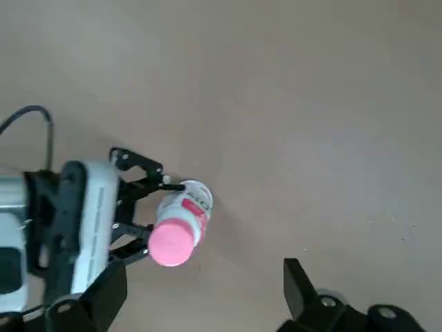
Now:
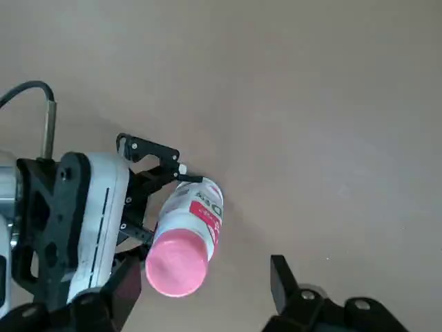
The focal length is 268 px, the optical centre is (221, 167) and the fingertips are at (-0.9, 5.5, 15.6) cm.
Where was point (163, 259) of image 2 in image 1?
[161, 238]
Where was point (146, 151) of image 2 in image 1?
[134, 162]
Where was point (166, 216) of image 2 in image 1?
[163, 209]
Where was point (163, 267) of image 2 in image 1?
[161, 243]
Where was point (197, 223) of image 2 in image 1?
[187, 214]
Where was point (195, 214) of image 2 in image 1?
[186, 208]
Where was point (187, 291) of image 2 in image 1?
[180, 261]
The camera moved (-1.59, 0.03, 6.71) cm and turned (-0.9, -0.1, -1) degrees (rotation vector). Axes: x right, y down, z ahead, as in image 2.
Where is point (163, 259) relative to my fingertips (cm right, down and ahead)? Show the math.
Match in image 1: (161, 238)
Lens distortion: small
With the camera's turn undone = (161, 238) rotated by (0.9, 0.1, 1) degrees = (161, 232)
Disparity in y = 232 - 259 = -27 px
Pixels from centre = 232 - 167 = 65 px
Depth = (focal length * move down - pixels from centre * move ahead) / disparity = (268 * 0.03 - 65 * 6.71) / (-27) = (8.04 - 436.15) / (-27) = -428.11 / (-27) = 15.9 cm
Right of the camera = (x - centre x) * depth / focal length = (163 - 221) * 15.9 / 268 = -3.4 cm
Down from the camera = (y - centre y) * depth / focal length = (259 - 167) * 15.9 / 268 = 5.5 cm
Offset = (right, down, depth) - fingertips = (-3.4, 5.5, 15.9) - (-0.9, 5.5, 15.6) = (-2.5, 0.0, 0.3) cm
Between the fingers? maybe
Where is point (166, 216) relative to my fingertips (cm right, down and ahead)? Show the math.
Match in image 1: (163, 209)
Lens distortion: small
With the camera's turn undone = (163, 209) rotated by (0.9, 0.1, 1) degrees = (163, 204)
Disparity in y = 204 - 216 = -12 px
Pixels from centre = 204 - 167 = 37 px
Depth = (focal length * move down - pixels from centre * move ahead) / disparity = (268 * 0.03 - 37 * 6.71) / (-12) = (8.04 - 248.27) / (-12) = -240.23 / (-12) = 20.0 cm
Right of the camera = (x - centre x) * depth / focal length = (166 - 221) * 20.0 / 268 = -4.1 cm
Down from the camera = (y - centre y) * depth / focal length = (216 - 167) * 20.0 / 268 = 3.7 cm
Offset = (right, down, depth) - fingertips = (-4.1, 3.7, 20.0) - (-0.9, 5.5, 15.6) = (-3.2, -1.8, 4.4) cm
Between the fingers? no
